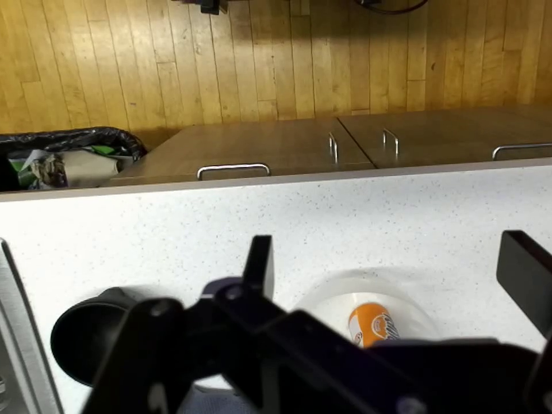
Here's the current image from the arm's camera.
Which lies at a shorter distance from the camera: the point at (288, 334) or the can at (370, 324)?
the point at (288, 334)
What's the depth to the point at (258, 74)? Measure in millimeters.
1291 mm
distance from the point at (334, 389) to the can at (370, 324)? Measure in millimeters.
469 mm
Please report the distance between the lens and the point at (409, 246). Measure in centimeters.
51.7 cm
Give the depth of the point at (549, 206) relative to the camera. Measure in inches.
19.3 in
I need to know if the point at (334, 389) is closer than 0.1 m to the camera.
yes
